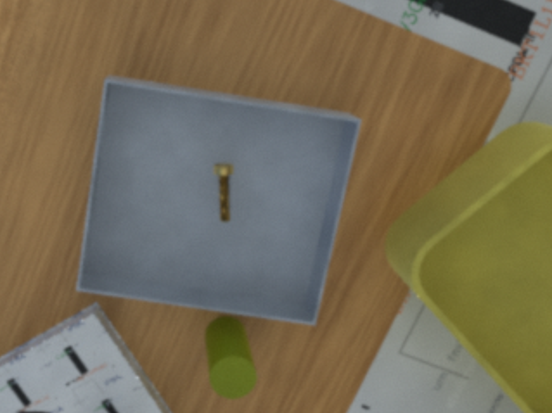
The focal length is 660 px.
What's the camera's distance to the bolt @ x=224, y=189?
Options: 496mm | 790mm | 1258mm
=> 496mm
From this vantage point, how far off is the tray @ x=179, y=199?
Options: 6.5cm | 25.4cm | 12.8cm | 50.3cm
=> 50.3cm
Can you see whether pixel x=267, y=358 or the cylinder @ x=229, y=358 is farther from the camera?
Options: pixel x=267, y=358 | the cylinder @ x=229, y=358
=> pixel x=267, y=358
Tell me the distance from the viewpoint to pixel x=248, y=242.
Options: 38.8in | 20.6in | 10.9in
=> 20.6in
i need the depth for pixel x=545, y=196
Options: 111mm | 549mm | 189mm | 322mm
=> 549mm
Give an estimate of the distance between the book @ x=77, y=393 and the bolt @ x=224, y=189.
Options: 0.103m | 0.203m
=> 0.203m
